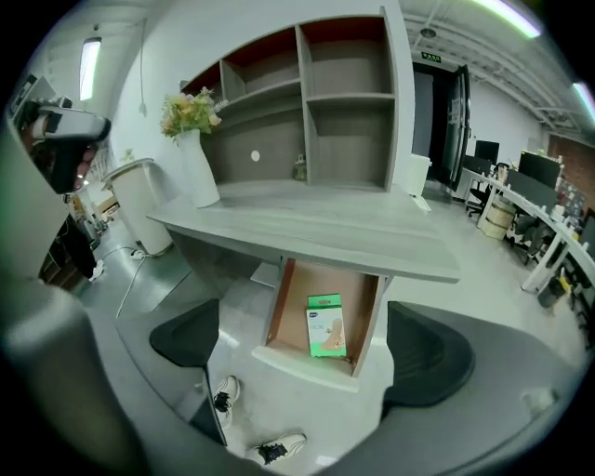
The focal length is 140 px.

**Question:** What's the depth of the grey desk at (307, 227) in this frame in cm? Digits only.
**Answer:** 24

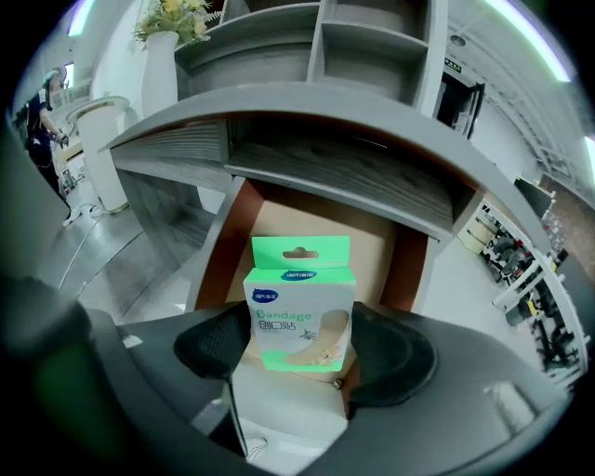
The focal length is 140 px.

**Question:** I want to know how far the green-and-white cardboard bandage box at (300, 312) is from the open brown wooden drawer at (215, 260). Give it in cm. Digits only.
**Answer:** 9

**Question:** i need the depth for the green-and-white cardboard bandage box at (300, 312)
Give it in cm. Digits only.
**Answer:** 7

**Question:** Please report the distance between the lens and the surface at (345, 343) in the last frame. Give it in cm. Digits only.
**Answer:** 8

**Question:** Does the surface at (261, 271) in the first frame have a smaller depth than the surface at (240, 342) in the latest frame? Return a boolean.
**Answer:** false

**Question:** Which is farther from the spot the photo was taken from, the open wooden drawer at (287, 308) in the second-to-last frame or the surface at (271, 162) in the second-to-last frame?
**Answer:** surface at (271, 162) in the second-to-last frame

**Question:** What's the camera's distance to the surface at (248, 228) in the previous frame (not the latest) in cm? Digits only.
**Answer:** 25

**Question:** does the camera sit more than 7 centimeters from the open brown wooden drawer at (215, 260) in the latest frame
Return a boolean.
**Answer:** true

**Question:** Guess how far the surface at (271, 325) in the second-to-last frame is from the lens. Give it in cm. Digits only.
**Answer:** 25

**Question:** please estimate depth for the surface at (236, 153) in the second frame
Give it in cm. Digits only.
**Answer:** 12

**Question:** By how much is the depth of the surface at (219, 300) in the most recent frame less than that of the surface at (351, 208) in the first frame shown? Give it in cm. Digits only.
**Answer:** 15

